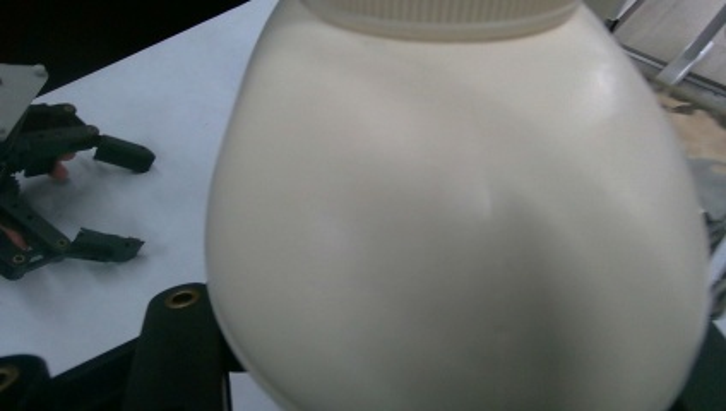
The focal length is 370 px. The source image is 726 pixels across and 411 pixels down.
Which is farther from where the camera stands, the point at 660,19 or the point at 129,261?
the point at 660,19

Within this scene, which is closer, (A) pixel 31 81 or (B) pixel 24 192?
(A) pixel 31 81

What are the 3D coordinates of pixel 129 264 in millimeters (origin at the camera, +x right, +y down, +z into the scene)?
(-174, 44, 275)

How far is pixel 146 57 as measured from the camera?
0.408 metres

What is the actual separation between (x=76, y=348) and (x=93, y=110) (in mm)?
238

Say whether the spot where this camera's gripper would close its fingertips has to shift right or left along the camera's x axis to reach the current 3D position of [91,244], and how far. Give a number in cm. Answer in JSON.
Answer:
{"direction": "left", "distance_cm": 18.8}

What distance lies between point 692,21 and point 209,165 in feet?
6.459

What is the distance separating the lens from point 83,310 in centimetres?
25.7

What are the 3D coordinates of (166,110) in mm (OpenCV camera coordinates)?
(-191, -92, 362)

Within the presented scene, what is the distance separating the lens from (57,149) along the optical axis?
269 millimetres

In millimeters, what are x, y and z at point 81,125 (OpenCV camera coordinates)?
(-217, -61, 285)

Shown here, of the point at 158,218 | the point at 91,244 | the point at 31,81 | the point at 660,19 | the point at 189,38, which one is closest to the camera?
the point at 31,81

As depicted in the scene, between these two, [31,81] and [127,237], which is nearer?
[31,81]

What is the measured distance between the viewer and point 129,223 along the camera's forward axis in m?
0.294

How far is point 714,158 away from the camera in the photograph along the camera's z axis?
0.859 feet

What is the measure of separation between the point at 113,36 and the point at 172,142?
0.230m

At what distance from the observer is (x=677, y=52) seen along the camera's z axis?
1.364 metres

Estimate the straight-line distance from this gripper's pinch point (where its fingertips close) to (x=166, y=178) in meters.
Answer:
0.272

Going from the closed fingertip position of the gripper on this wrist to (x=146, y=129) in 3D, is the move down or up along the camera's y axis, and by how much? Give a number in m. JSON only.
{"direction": "up", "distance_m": 0.078}

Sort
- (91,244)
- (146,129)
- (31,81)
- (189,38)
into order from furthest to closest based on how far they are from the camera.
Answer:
(189,38), (146,129), (91,244), (31,81)

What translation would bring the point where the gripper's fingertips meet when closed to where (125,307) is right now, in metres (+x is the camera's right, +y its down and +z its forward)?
(-0.174, 0.065, 0.146)

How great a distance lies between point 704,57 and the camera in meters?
1.344

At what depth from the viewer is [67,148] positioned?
10.85 inches

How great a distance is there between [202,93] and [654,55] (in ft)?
5.355

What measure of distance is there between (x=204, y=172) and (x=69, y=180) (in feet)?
0.385

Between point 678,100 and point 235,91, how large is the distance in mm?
372

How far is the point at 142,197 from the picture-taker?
30.7cm
